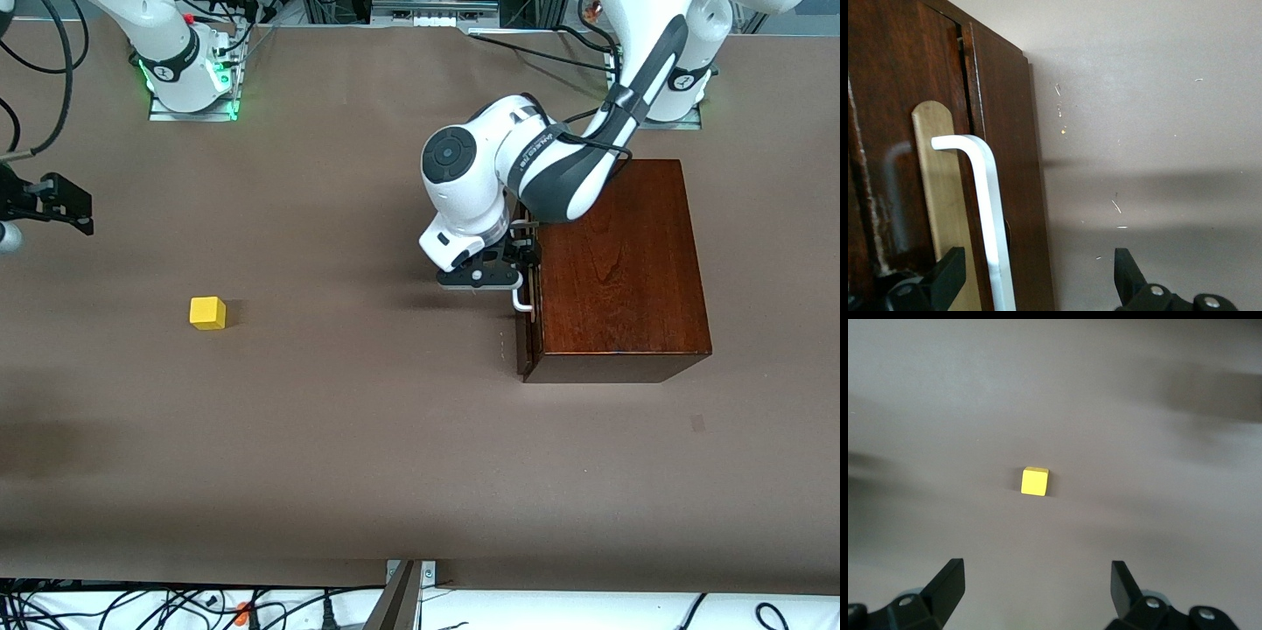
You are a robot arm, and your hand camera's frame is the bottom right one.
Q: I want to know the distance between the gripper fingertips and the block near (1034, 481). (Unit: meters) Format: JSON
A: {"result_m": 0.354}
